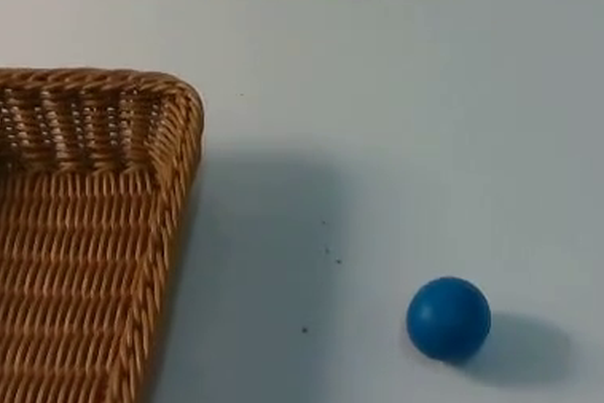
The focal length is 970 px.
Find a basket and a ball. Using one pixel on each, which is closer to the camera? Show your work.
Basket: at (7, 204), depth ≈ 59.0 cm
Ball: at (450, 311), depth ≈ 48.3 cm
Compare the depths: 48.3 < 59.0
Closer to the camera: ball
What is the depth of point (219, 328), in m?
0.532
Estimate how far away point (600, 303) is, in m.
0.525
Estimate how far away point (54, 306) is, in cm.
53.9
